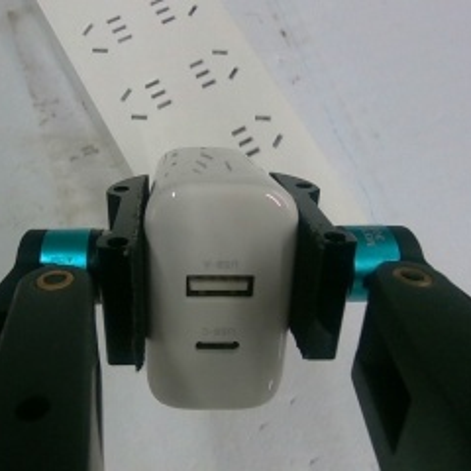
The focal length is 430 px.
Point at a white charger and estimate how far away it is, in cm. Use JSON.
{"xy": [222, 216], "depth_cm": 9.0}
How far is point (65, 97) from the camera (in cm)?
23.9
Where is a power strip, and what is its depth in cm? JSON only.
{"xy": [179, 91], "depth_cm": 21.1}
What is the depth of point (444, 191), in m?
0.238
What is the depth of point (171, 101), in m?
0.209
